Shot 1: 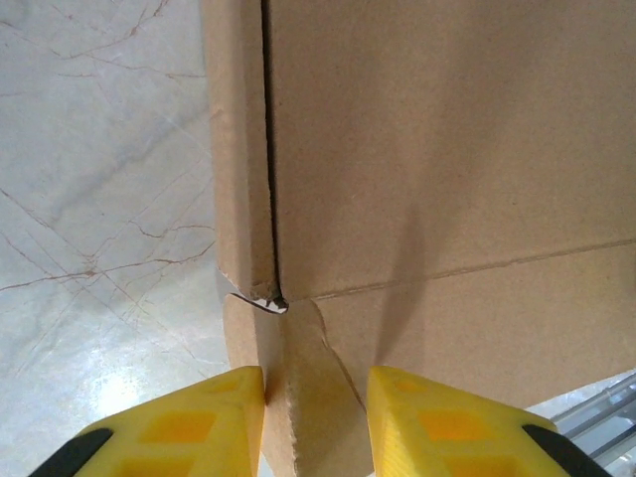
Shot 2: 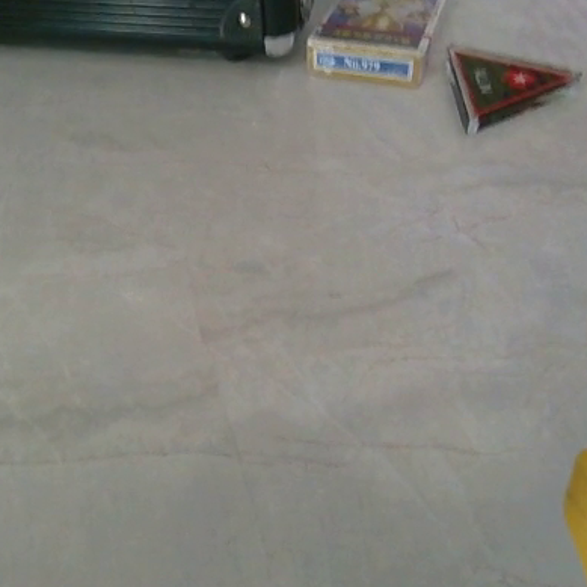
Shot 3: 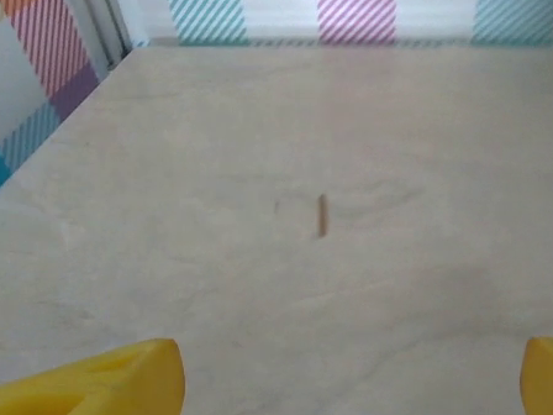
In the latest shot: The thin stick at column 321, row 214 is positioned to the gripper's left.
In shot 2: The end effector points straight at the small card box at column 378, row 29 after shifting 5.9 cm right and 4.5 cm up.
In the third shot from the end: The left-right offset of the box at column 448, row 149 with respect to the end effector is 3.2 cm right.
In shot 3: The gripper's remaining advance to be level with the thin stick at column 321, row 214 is 22.6 cm.
